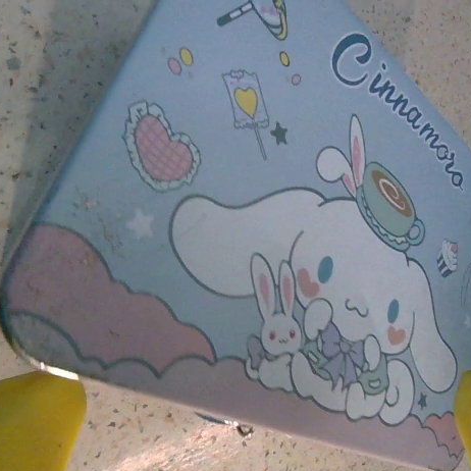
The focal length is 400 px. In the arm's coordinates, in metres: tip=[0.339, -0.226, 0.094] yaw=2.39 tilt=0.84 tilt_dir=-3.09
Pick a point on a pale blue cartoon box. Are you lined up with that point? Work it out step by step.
Pale blue cartoon box: at (261, 242)
Going straight down, the gripper lands at: (250, 383)
Gap right in the picture ≈ 0.003 m
Gap up in the picture ≈ 0.035 m
Picture right, in the arm's axes = (cos(yaw), sin(yaw)) = (cos(2.39), sin(2.39)) = (-0.731, 0.683)
Picture up, in the arm's axes = (-sin(yaw), cos(yaw)) = (-0.683, -0.731)
Move = gap right * picture right + gap up * picture up = 0.003 * (-0.731, 0.683) + 0.035 * (-0.683, -0.731) = (-0.026, -0.024) m
Target = tip + move = (0.339, -0.226) + (-0.026, -0.024) = (0.313, -0.250) m
Distance to move = sqrt((-0.026)^2 + (-0.024)^2) = 0.035 m
Lined up (within 0.02 m)? 0.035 >= 0.02, so no
